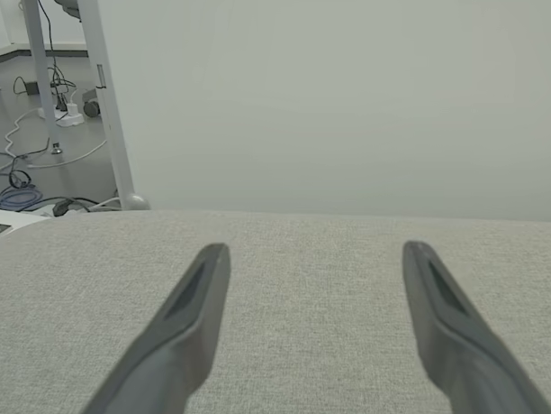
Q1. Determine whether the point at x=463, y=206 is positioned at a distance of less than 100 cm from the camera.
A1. Yes

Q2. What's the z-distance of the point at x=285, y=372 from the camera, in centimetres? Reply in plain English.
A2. In this image, the depth of the point at x=285, y=372 is roughly 27.5 cm.

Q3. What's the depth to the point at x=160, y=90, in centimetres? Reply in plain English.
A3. The camera is separated from the point at x=160, y=90 by 66.4 cm.

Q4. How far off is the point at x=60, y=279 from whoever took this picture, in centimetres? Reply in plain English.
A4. In this image, the depth of the point at x=60, y=279 is roughly 38.0 cm.

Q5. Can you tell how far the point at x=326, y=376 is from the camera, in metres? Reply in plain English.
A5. From where the picture was taken, the point at x=326, y=376 is about 0.271 m away.

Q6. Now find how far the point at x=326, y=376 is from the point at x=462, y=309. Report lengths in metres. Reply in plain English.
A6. A straight line from the point at x=462, y=309 to the point at x=326, y=376 would be 0.209 m long.

